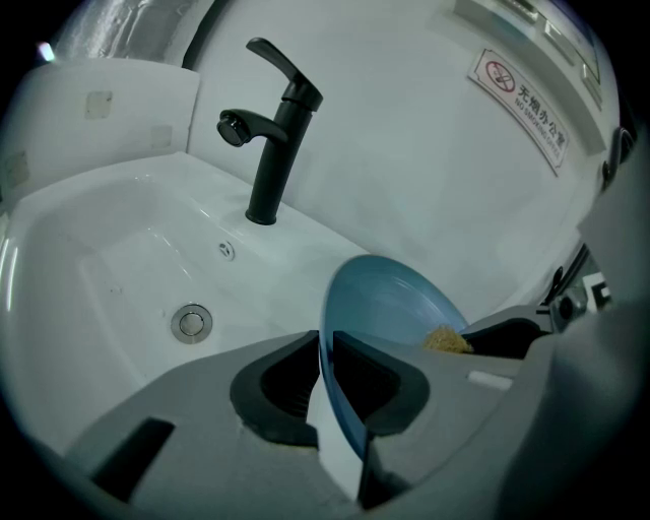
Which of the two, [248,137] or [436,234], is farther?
[436,234]

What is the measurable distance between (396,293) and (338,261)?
0.293 ft

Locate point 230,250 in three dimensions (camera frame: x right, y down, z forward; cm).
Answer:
(-12.3, -0.9, 17.9)

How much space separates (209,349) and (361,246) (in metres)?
0.299

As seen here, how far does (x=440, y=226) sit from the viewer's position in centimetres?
22.5

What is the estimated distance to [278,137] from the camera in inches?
5.01

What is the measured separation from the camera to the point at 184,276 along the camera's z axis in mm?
197

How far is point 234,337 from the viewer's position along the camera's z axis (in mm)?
187

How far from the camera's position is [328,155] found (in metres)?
0.231

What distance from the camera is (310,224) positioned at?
245 mm

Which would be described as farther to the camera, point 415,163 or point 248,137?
point 415,163

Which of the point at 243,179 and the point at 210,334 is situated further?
the point at 243,179

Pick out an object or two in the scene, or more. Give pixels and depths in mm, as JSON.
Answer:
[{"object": "round drain", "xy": [193, 322], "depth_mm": 173}]

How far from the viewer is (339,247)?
0.767 ft

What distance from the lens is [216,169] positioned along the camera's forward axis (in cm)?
26.0

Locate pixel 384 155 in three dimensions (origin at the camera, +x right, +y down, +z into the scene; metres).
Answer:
(0.093, -0.161, 0.208)

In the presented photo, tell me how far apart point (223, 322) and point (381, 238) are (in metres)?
0.292

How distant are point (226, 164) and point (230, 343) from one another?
0.360 metres
